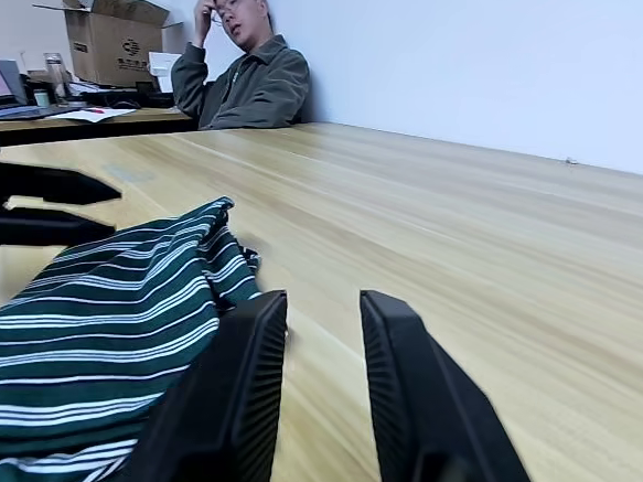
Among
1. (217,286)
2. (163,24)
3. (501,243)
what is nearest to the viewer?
(217,286)

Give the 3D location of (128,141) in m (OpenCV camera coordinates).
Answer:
(-0.426, -0.218, 0.767)

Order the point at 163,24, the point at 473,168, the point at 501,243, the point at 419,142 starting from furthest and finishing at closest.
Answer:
the point at 163,24
the point at 419,142
the point at 473,168
the point at 501,243

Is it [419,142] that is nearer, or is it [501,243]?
[501,243]

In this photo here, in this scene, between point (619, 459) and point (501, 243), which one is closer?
point (619, 459)

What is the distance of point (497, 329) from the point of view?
22.6cm

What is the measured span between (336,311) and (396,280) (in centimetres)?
6.8

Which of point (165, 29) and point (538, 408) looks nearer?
point (538, 408)

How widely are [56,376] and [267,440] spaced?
15.6 centimetres

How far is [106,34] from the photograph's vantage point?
4.114 feet

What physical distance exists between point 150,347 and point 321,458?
11.2 centimetres

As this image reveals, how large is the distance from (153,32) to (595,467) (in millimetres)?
1692

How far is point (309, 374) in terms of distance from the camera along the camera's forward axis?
0.187m

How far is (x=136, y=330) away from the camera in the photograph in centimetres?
20.0

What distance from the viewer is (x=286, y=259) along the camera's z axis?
30.9cm

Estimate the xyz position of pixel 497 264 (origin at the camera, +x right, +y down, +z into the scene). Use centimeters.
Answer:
(16.4, 2.2, 31.0)

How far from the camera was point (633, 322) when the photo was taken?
234 mm

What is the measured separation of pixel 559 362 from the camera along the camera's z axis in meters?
0.199

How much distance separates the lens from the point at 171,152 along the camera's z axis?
689 millimetres

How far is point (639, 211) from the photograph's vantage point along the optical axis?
0.440m

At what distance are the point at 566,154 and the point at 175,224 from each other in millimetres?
714

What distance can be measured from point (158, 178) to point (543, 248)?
523 mm

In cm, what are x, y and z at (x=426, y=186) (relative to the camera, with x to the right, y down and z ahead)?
(16.0, -8.2, 51.9)
